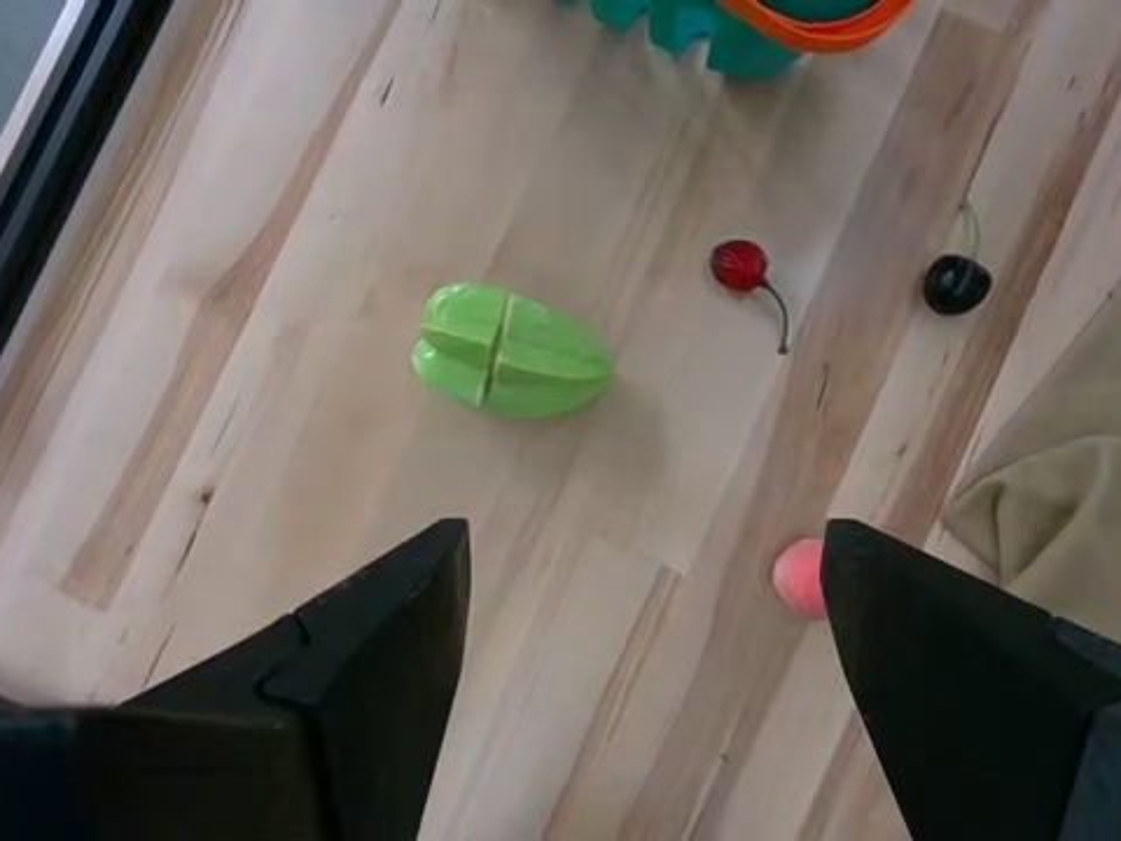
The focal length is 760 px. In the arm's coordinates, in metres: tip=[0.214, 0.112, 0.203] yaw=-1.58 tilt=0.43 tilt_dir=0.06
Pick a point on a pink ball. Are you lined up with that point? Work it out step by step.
Pink ball: pixel (797, 575)
Spot straight below the gripper: (635, 512)
Error right in the image ≈ 0.065 m
Error up in the image ≈ -0.024 m
Image right, in the arm's axes = (cos(yaw), sin(yaw)) = (cos(-1.58), sin(-1.58)) = (-0.009, -1.000)
Image up, in the arm's axes = (-sin(yaw), cos(yaw)) = (1.000, -0.009)
Move = error right × image right + error up × image up = 0.065 × (-0.009, -1.000) + (-0.024) × (1.000, -0.009) = (-0.025, -0.065) m
New position = tip + move = (0.214, 0.112) + (-0.025, -0.065) = (0.189, 0.047) m
Distance to move = √((-0.025)² + (-0.065)²) = 0.070 m
Lined up (within 0.02 m)? 0.070 ≥ 0.02, so no
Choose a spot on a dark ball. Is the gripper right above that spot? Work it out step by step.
Dark ball: pixel (956, 288)
Spot straight below the gripper: (635, 512)
Error right in the image ≈ 0.133 m
Error up in the image ≈ 0.093 m
Image right, in the arm's axes = (cos(yaw), sin(yaw)) = (cos(-1.58), sin(-1.58)) = (-0.009, -1.000)
Image up, in the arm's axes = (-sin(yaw), cos(yaw)) = (1.000, -0.009)
Move = error right × image right + error up × image up = 0.133 × (-0.009, -1.000) + 0.093 × (1.000, -0.009) = (0.092, -0.134) m
New position = tip + move = (0.214, 0.112) + (0.092, -0.134) = (0.306, -0.022) m
Distance to move = √(0.092² + (-0.134)²) = 0.163 m
Lined up (within 0.02 m)? 0.163 ≥ 0.02, so no
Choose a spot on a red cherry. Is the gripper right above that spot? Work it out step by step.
Red cherry: pixel (741, 262)
Spot straight below the gripper: (635, 512)
Error right in the image ≈ 0.044 m
Error up in the image ≈ 0.104 m
Image right, in the arm's axes = (cos(yaw), sin(yaw)) = (cos(-1.58), sin(-1.58)) = (-0.009, -1.000)
Image up, in the arm's axes = (-sin(yaw), cos(yaw)) = (1.000, -0.009)
Move = error right × image right + error up × image up = 0.044 × (-0.009, -1.000) + 0.104 × (1.000, -0.009) = (0.104, -0.045) m
New position = tip + move = (0.214, 0.112) + (0.104, -0.045) = (0.318, 0.067) m
Distance to move = √(0.104² + (-0.045)²) = 0.113 m
Lined up (within 0.02 m)? 0.113 ≥ 0.02, so no
